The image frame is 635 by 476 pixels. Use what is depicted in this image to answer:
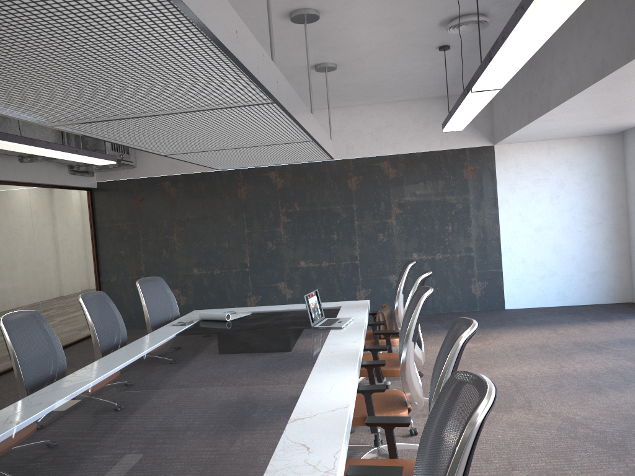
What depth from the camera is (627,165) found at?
26.6ft

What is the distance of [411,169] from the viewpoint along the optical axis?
8.61 m

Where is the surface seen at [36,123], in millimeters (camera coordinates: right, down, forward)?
(-1556, -637, 3043)

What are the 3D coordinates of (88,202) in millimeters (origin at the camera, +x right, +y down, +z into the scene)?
(-3822, -586, 9197)

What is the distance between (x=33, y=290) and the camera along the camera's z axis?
299 inches

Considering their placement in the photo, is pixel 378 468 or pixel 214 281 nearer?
pixel 378 468

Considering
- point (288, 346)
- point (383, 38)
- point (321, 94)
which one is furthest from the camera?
point (321, 94)

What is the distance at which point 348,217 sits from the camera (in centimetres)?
876

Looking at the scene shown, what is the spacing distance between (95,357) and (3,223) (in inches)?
143

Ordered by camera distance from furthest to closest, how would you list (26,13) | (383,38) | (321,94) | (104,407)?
(321,94), (383,38), (104,407), (26,13)

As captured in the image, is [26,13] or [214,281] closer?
[26,13]

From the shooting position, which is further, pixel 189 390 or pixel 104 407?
pixel 189 390

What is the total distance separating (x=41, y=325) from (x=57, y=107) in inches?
70.9

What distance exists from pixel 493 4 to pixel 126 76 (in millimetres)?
3570

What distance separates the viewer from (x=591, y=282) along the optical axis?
329 inches

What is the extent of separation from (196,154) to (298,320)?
1.77 m

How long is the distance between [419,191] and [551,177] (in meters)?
1.98

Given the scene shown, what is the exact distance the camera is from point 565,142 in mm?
8306

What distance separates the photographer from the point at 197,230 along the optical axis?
9.07 meters

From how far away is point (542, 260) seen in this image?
8.43 metres

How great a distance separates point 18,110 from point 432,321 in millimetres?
6397

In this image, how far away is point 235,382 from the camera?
10.3 feet

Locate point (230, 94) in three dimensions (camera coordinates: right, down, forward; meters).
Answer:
(-0.45, -0.74, 2.82)
